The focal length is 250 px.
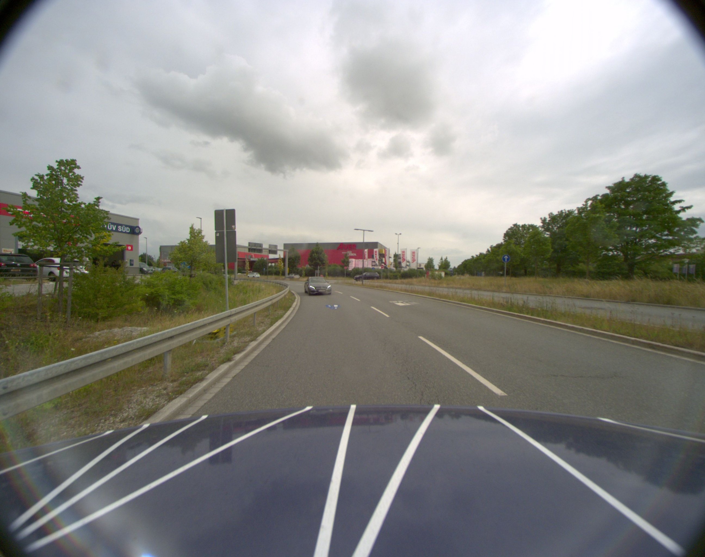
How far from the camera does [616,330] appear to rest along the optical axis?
6.12 meters

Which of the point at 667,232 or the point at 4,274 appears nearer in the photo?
the point at 4,274

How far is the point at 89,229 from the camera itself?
8439 mm

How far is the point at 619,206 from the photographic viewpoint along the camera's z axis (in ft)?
84.8

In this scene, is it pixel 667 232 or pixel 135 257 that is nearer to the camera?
pixel 667 232

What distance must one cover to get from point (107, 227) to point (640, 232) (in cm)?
3938

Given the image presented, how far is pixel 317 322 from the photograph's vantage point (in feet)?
29.7

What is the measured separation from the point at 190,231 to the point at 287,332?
14.8 m

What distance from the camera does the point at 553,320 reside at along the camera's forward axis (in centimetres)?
800

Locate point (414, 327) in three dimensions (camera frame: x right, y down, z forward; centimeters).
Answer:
(190, 143, 778)

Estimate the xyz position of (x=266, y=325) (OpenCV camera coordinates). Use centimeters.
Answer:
(-299, 151, 844)

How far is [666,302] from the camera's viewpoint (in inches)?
384

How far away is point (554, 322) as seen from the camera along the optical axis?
7.26 meters

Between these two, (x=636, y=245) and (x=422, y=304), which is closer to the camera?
(x=422, y=304)

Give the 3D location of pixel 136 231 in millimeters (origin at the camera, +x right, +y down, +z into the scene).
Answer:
(-26507, -6061, 30218)

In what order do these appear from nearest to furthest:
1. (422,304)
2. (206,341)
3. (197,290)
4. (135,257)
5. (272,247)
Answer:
(206,341), (422,304), (197,290), (135,257), (272,247)

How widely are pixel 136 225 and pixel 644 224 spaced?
55.1 meters

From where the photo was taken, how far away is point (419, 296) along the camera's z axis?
16073mm

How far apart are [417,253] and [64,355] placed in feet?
187

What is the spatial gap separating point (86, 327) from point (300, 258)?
71.5 meters

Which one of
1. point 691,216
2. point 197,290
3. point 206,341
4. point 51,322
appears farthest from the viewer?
point 691,216

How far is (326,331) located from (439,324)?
359 cm

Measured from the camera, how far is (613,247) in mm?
25253
